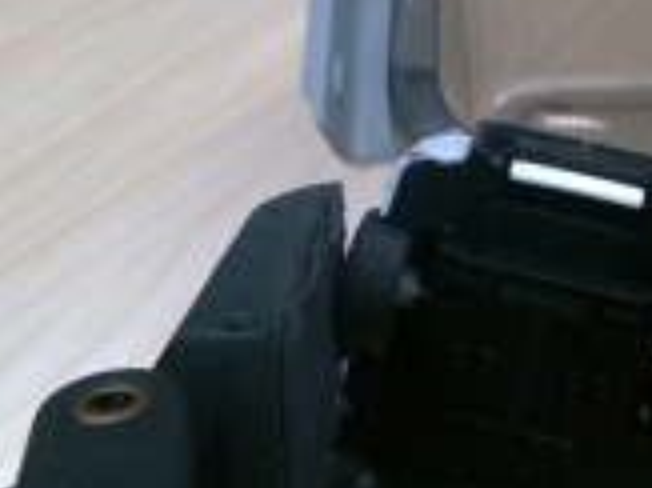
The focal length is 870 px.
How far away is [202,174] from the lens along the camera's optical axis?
0.34 m

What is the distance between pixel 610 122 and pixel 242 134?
0.14m

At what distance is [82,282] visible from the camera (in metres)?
0.32

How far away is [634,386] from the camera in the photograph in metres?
0.08

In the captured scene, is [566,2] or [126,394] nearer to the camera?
[126,394]

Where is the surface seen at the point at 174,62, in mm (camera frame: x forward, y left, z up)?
(369, 61, 75)

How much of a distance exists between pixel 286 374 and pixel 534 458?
0.03 meters

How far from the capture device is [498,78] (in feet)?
1.09

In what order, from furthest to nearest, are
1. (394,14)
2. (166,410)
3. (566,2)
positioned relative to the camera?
1. (566,2)
2. (394,14)
3. (166,410)

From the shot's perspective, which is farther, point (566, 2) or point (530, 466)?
point (566, 2)

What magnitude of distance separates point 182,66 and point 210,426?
0.31 m

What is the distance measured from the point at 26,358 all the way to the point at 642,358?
25.7 centimetres

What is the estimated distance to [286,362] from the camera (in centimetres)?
7.5

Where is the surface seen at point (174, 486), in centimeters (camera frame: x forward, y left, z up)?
(6.1, 1.0, -1.6)

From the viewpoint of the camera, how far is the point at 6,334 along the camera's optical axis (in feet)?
1.02

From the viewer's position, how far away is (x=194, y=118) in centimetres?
35.1

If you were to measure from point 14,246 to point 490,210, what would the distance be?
27.6cm

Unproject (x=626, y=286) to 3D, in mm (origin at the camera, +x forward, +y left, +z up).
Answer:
(83, -30, -4)

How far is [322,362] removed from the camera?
8.6cm

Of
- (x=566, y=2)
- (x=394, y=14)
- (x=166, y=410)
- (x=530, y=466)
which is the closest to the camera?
(x=166, y=410)

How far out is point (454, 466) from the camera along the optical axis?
0.09m

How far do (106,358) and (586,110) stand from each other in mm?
194
